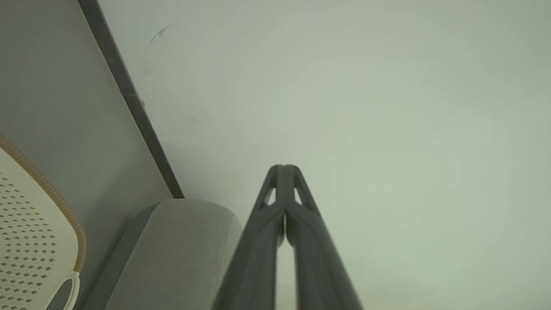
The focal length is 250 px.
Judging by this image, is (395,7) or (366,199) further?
(366,199)

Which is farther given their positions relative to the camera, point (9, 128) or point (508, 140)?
point (508, 140)

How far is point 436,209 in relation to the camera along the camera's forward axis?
1.008 metres

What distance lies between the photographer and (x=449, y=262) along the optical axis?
4.075 feet

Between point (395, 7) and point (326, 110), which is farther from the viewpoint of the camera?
point (326, 110)

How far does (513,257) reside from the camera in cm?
119.3

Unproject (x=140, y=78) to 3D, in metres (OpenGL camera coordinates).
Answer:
(-0.401, 0.227, -0.749)

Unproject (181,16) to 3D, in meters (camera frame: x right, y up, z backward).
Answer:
(-0.243, 0.358, -0.631)

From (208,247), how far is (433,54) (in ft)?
2.565

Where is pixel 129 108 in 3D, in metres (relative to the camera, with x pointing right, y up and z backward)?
(-0.464, 0.148, -0.812)

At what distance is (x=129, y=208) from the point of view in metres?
0.825

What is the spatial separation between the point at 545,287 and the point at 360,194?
146.3 cm

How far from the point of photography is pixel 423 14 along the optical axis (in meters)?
0.582

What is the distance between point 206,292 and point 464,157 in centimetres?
90.1

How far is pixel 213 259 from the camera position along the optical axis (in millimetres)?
639

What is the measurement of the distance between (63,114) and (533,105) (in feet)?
4.248

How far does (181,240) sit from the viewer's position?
25.82 inches

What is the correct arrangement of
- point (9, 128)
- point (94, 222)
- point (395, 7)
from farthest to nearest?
point (94, 222), point (395, 7), point (9, 128)

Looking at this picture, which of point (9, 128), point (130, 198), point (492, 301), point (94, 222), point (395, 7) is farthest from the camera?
point (492, 301)

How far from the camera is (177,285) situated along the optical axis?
57.2 cm

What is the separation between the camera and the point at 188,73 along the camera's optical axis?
28.69 inches

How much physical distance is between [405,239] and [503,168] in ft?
1.651

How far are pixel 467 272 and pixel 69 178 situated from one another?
1.740 metres
